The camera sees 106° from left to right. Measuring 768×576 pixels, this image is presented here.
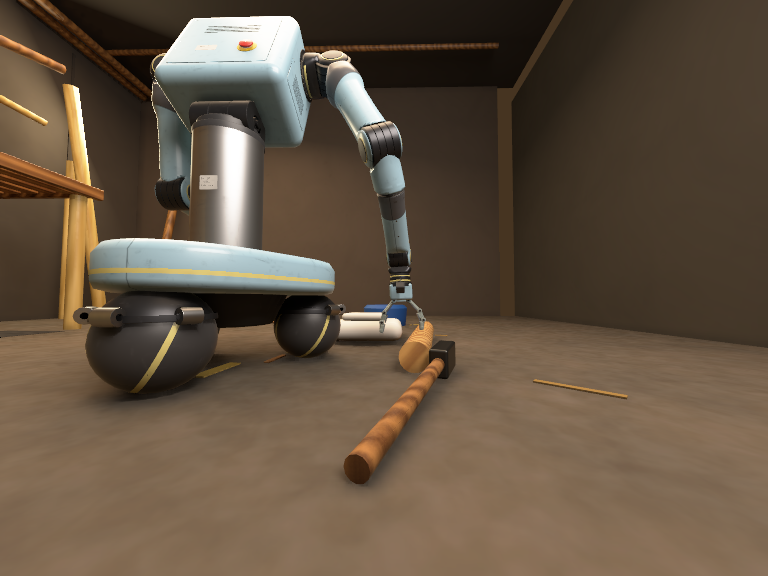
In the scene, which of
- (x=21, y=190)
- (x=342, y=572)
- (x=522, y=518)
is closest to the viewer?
(x=342, y=572)

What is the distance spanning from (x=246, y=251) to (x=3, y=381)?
1.776ft

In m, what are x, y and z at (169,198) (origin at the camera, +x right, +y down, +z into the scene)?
(-0.625, -0.261, 0.845)

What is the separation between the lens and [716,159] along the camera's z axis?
1.154m

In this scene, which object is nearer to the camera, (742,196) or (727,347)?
(727,347)

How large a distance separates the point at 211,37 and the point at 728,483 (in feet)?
3.895

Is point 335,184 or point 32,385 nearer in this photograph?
point 32,385

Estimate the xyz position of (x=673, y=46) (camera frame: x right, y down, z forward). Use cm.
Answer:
(132.9, -110.9, 133.1)

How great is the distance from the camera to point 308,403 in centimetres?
44.6

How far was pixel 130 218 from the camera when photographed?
10.132 ft

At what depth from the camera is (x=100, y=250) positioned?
1.508 feet

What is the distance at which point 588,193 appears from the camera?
1903 millimetres

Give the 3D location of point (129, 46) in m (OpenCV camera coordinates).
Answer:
(-2.336, -2.217, 2.662)

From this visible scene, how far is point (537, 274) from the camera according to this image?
8.415ft

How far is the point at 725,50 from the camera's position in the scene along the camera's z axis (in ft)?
3.688

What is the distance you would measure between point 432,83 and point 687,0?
2.211m

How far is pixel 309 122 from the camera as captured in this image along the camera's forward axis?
317.6cm

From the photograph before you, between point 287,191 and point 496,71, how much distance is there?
247.9cm

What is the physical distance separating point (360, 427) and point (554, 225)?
8.108 feet

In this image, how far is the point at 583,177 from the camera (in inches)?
76.90

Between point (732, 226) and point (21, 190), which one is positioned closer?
point (732, 226)

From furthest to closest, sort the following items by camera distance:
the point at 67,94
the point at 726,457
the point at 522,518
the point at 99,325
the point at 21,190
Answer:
the point at 67,94 → the point at 21,190 → the point at 99,325 → the point at 726,457 → the point at 522,518

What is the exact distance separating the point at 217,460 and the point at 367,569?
0.635 feet
